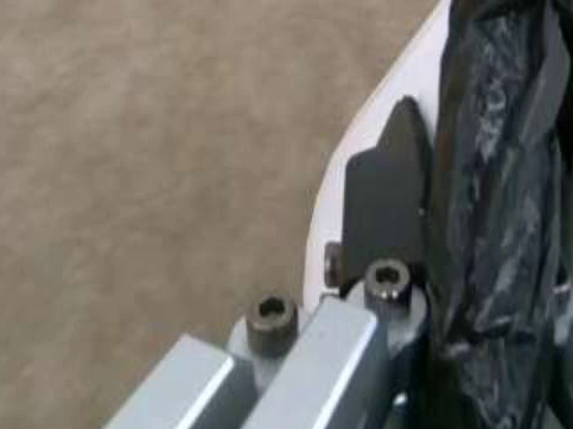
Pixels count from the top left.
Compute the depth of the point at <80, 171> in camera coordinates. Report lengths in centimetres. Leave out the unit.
49.9

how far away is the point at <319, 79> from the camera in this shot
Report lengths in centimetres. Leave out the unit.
54.8

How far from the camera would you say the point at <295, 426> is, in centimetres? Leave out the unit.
7.5

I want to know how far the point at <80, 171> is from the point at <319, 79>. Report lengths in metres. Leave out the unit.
0.214

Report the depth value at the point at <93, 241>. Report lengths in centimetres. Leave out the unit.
48.0

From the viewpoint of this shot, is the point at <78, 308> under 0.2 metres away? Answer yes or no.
No.

